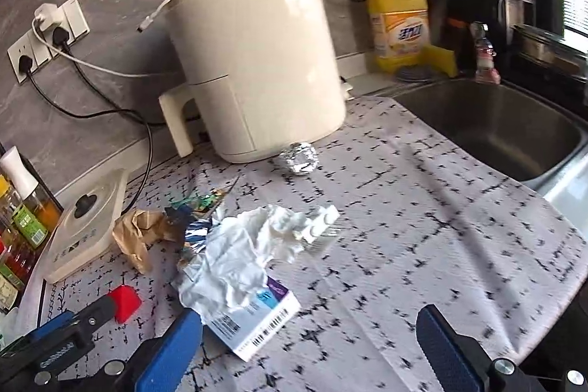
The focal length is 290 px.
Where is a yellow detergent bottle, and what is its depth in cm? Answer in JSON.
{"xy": [397, 17], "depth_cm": 46.3}
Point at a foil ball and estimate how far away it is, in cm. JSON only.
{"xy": [300, 156], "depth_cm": 33.3}
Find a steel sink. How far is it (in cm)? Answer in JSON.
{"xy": [495, 130], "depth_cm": 51.0}
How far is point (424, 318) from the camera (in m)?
0.104
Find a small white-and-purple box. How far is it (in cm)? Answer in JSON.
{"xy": [260, 319], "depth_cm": 20.3}
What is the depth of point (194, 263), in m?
0.243
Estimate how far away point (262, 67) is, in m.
0.300
